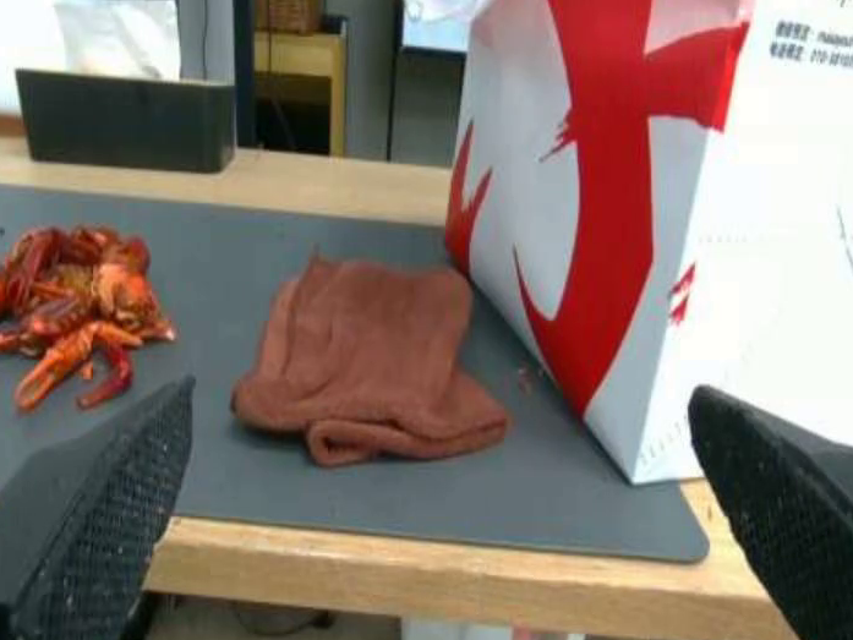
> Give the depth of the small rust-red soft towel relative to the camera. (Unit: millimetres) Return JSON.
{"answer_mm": 326}
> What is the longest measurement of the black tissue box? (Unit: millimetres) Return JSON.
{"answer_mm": 243}
